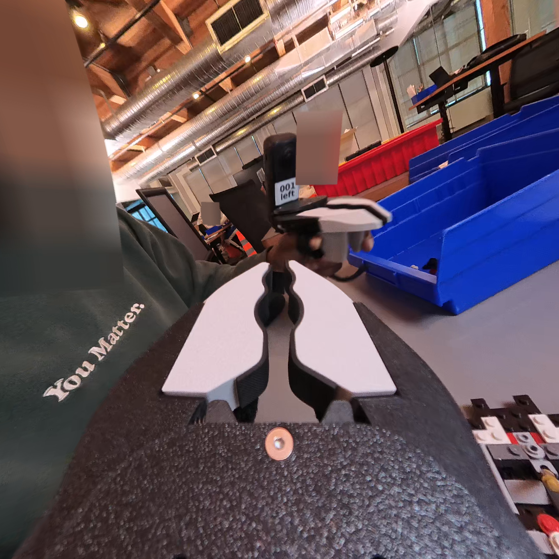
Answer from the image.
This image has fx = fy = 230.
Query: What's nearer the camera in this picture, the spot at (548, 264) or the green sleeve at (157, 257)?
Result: The spot at (548, 264).
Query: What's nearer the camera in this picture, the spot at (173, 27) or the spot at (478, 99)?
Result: The spot at (173, 27).
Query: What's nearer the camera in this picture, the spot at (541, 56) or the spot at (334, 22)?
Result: The spot at (541, 56).
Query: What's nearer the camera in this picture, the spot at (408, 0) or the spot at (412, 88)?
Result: The spot at (412, 88).
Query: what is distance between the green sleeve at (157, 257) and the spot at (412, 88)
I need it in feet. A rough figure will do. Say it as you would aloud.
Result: Fourteen feet.
